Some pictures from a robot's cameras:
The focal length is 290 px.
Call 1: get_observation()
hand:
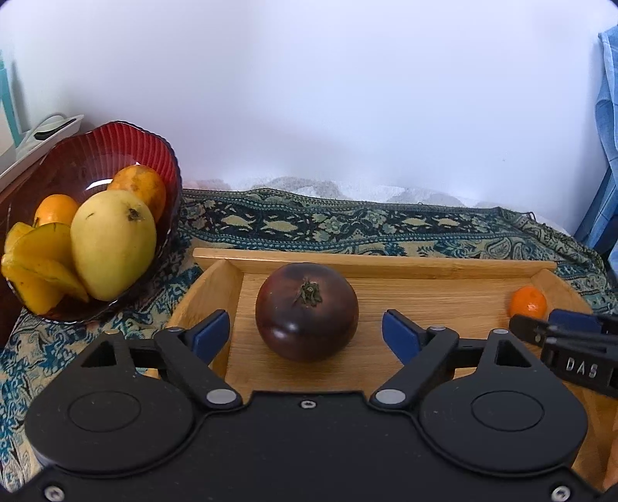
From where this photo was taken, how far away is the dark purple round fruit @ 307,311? Close to 162 millimeters.
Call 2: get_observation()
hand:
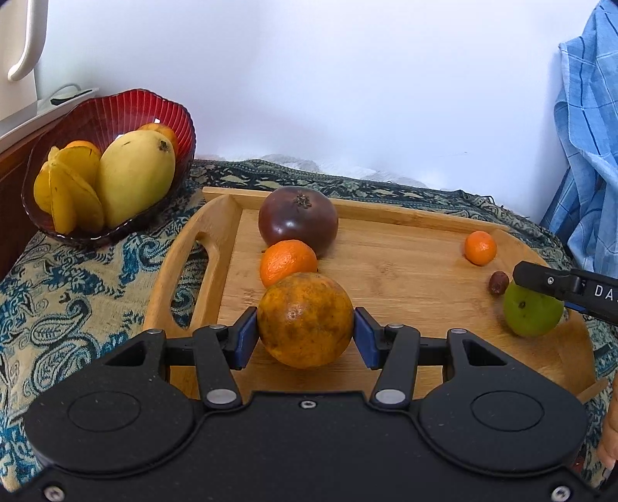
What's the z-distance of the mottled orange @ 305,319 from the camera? The mottled orange @ 305,319 sits about 124 millimeters away.
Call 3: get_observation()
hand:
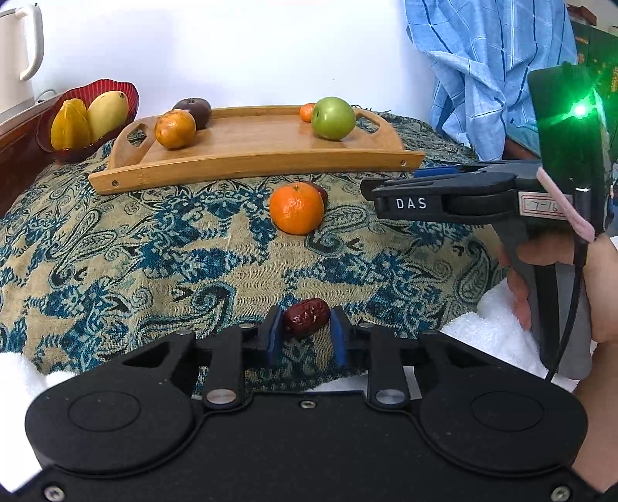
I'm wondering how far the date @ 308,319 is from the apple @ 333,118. Somewhere around 274 millimeters.
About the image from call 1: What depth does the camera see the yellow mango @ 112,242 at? Around 169 millimeters.
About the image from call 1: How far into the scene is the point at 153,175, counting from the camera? Depth: 243 millimeters.
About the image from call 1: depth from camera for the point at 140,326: Maybe 179 millimeters.
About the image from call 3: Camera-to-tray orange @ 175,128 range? Estimated at 302 millimeters.
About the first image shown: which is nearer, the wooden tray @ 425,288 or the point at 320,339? The point at 320,339 is the nearer one.
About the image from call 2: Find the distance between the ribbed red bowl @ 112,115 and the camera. The ribbed red bowl @ 112,115 sits about 282 millimeters away.
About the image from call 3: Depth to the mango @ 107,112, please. Its depth is about 350 millimeters.
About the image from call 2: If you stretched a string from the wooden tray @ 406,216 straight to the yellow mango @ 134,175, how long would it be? Around 272 millimeters.
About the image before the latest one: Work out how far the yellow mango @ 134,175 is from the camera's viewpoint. Roughly 211 millimeters from the viewpoint.
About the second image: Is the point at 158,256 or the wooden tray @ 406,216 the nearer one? The point at 158,256 is closest.
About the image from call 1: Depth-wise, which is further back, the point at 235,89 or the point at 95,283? The point at 235,89 sits farther back.
